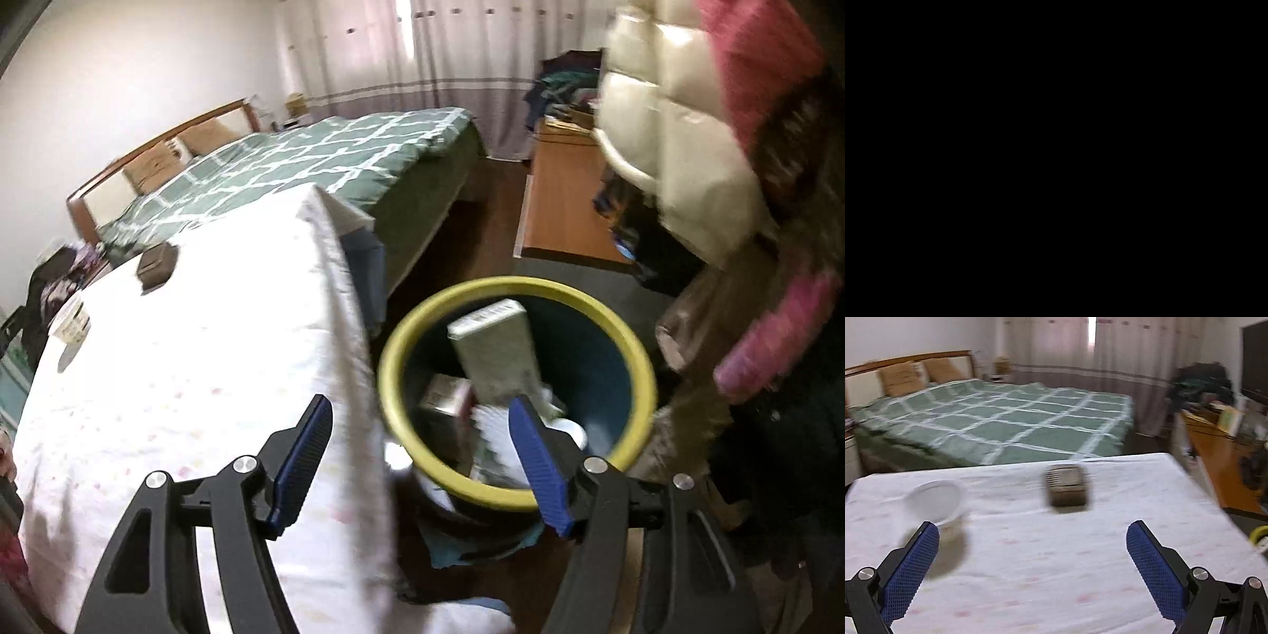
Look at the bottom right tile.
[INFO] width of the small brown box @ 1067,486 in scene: 6 centimetres
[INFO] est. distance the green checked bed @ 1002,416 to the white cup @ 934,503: 119 centimetres
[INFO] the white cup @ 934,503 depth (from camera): 29 centimetres
